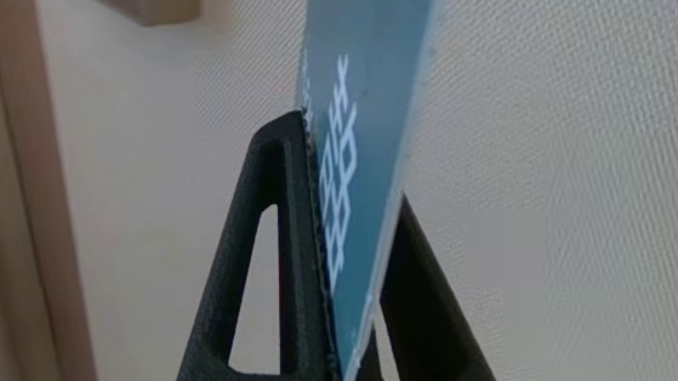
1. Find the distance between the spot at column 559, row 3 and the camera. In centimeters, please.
14.9 cm
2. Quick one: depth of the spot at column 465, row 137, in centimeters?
18.1 cm
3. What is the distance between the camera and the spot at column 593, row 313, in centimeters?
17.9 cm
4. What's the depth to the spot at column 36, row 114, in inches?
26.2 in
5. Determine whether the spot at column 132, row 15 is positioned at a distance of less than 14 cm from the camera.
no
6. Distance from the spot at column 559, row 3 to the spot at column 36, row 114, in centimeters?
60.1 cm
